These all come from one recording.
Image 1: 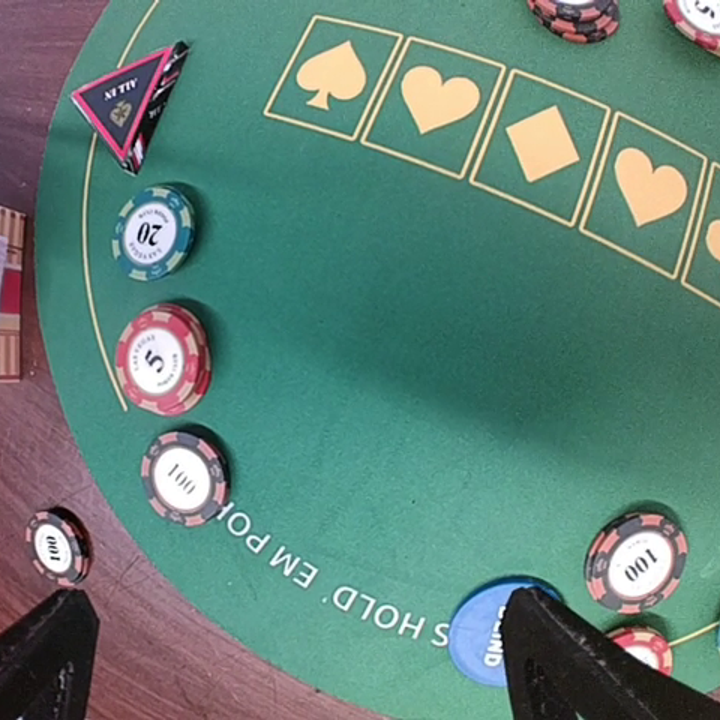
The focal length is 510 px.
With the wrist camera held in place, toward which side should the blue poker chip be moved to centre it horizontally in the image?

right

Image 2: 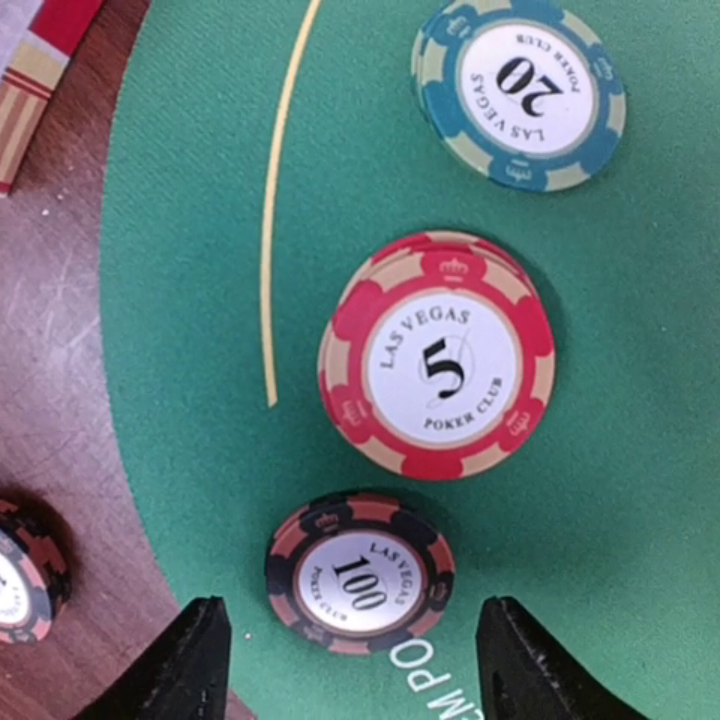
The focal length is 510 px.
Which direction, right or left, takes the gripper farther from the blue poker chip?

left

